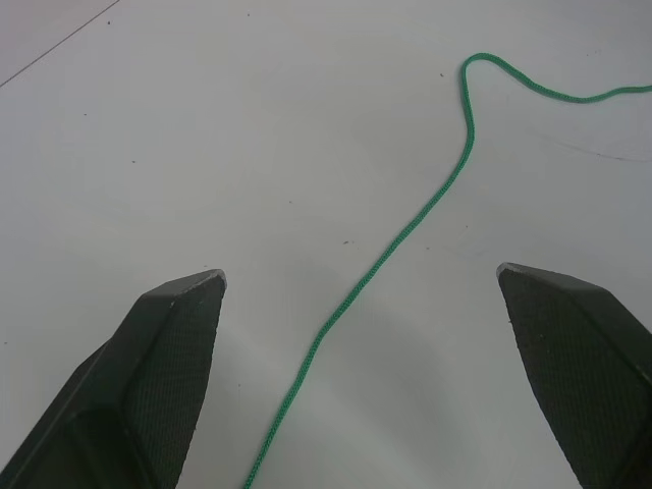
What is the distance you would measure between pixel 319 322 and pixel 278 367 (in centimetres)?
2.3

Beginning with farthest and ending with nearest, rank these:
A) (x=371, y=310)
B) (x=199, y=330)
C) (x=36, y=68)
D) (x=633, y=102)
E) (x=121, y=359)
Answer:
(x=36, y=68) > (x=633, y=102) > (x=371, y=310) > (x=199, y=330) > (x=121, y=359)

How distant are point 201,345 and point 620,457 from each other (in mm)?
76

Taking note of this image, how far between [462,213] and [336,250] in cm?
5.8

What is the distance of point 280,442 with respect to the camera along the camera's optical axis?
14.1 centimetres

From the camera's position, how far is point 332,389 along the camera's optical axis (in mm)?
148

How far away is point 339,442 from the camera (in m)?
0.139

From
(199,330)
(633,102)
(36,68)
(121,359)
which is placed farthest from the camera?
(36,68)

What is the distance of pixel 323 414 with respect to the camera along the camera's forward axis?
144 millimetres

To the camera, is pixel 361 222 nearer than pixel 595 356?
No

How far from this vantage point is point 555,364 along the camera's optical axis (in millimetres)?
78

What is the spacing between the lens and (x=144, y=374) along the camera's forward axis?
60mm

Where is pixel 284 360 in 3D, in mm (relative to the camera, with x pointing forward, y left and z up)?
(154, 16, -45)

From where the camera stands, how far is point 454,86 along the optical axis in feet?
0.686

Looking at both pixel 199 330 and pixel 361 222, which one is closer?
pixel 199 330

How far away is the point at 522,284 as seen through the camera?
0.089 m

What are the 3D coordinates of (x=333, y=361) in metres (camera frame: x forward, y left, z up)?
(0.152, -0.003, -0.045)

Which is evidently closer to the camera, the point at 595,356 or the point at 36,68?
the point at 595,356

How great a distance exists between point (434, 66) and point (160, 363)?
207 mm

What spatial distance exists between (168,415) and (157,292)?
22 millimetres

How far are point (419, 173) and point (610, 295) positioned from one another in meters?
0.123

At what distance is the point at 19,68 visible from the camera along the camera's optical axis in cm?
24.7

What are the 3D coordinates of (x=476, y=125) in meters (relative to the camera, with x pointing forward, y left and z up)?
(0.197, -0.074, 0.058)
